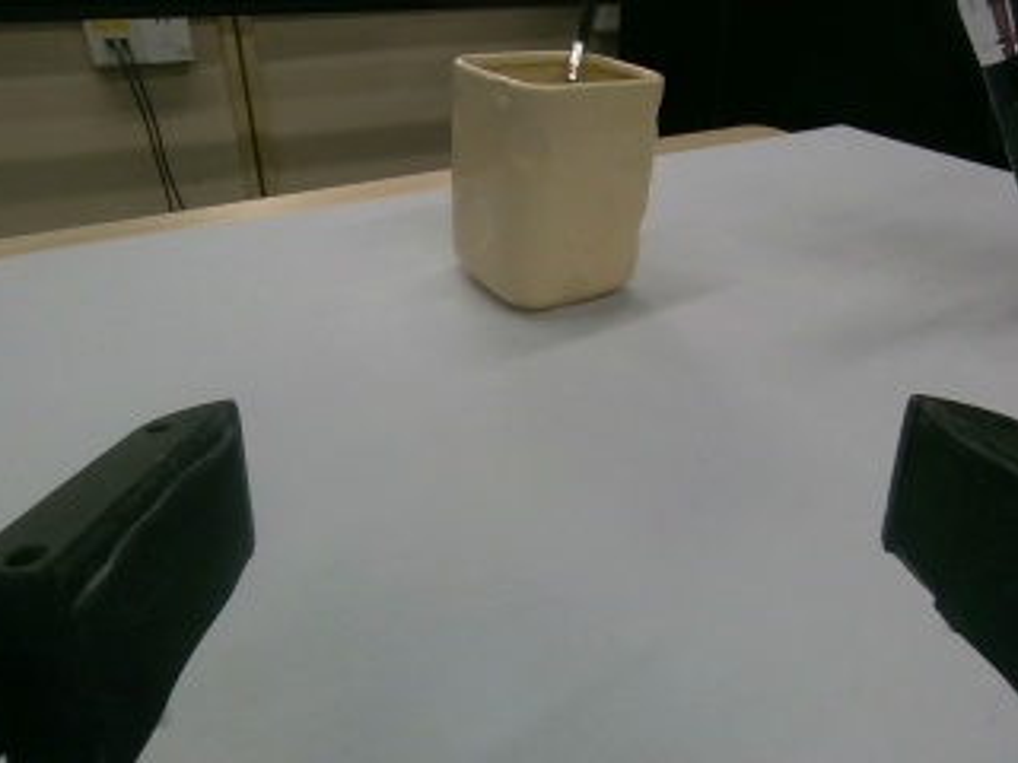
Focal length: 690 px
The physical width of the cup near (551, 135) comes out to 10 cm.
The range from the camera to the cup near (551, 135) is 29 cm.
